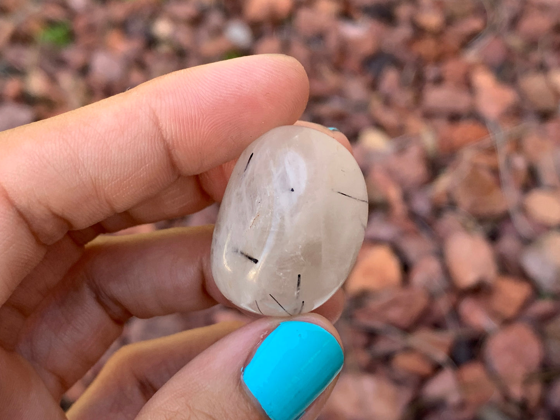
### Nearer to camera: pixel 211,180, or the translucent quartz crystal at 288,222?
the translucent quartz crystal at 288,222

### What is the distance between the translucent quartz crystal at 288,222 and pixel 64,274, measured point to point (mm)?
about 57mm

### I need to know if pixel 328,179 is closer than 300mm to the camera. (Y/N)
Y

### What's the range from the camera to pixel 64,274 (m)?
about 0.161m

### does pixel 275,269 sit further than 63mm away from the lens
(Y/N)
Y

